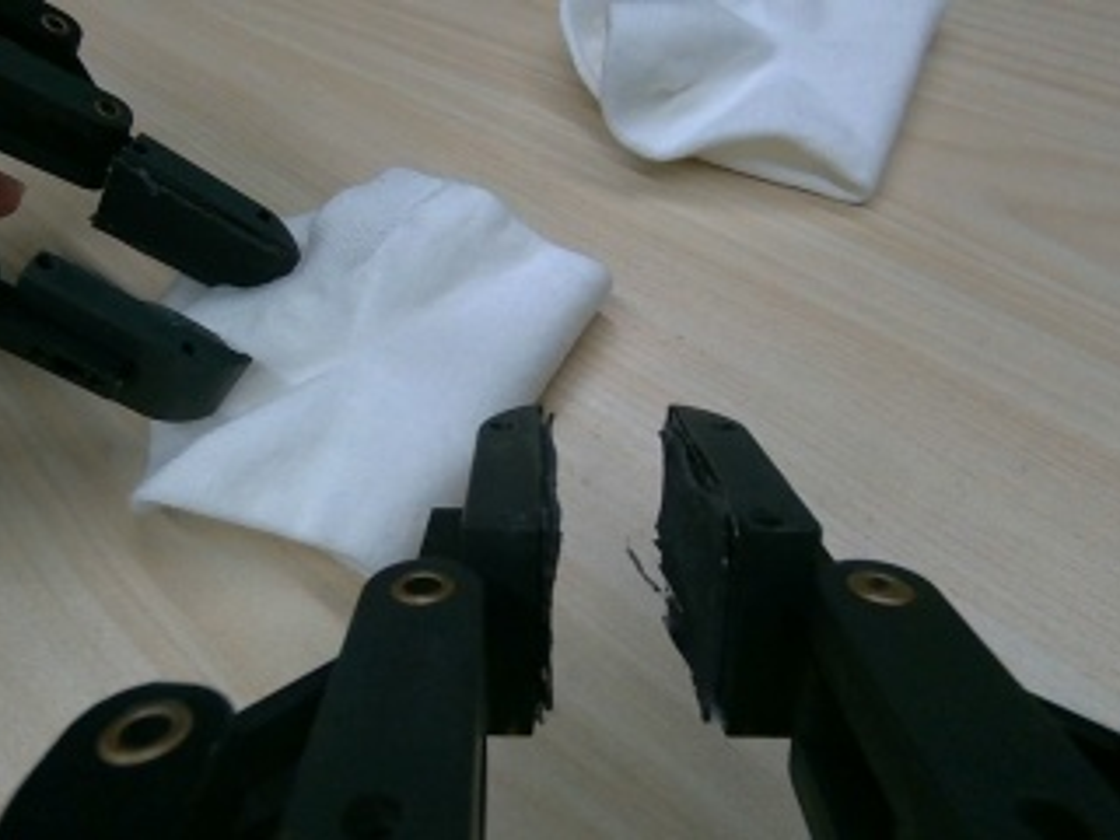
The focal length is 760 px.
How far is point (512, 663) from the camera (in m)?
0.073
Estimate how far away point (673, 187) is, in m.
0.195
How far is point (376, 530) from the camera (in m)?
0.134
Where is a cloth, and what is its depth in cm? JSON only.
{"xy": [411, 334], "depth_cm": 15.7}
